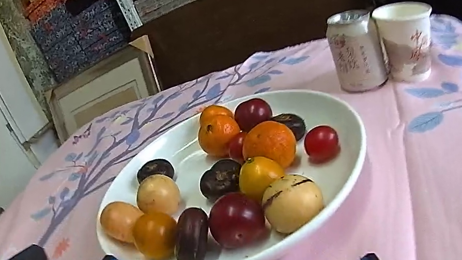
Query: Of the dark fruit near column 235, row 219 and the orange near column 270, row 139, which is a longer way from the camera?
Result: It would be the orange.
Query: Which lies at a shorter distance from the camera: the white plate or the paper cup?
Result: The paper cup is the nearer one.
